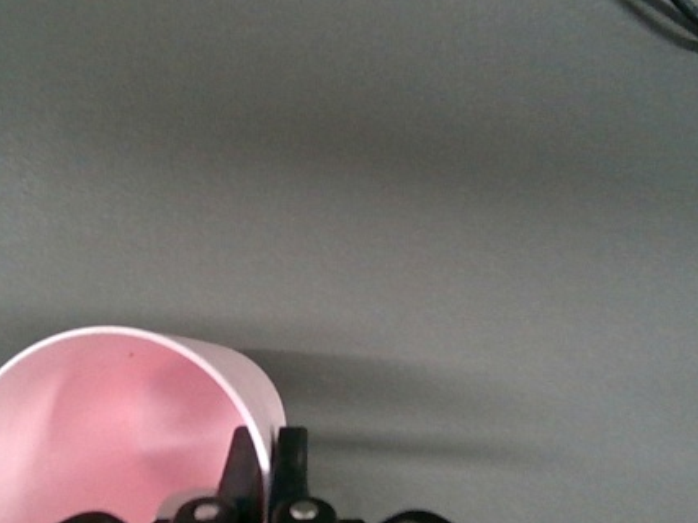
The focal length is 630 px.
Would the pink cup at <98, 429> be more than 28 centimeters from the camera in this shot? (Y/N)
N
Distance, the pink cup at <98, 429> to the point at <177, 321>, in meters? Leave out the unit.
0.056
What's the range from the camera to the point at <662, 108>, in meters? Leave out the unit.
0.246
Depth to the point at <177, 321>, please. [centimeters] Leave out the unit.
23.2
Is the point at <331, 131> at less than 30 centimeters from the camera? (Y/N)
Y
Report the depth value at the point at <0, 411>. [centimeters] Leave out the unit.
14.6
